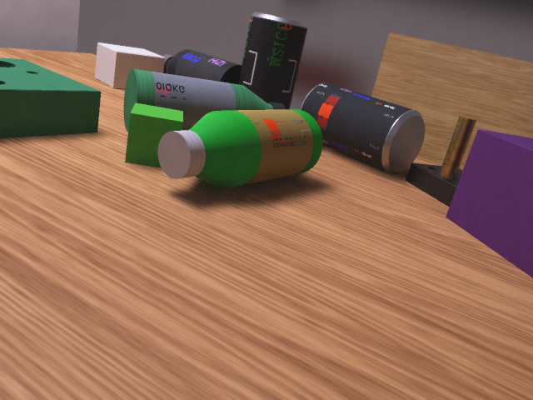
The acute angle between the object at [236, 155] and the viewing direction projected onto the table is 34°.
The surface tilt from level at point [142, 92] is 60°.
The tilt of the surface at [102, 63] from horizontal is 90°.
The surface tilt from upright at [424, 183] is 0°.
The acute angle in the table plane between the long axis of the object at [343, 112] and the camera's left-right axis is 48°.
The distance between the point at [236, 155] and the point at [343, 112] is 20.6 cm.
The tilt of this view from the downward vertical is 70°.
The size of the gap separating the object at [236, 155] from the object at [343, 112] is 8.9 cm.
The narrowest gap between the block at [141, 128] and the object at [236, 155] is 0.9 cm.
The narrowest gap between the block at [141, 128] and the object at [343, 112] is 17.5 cm.
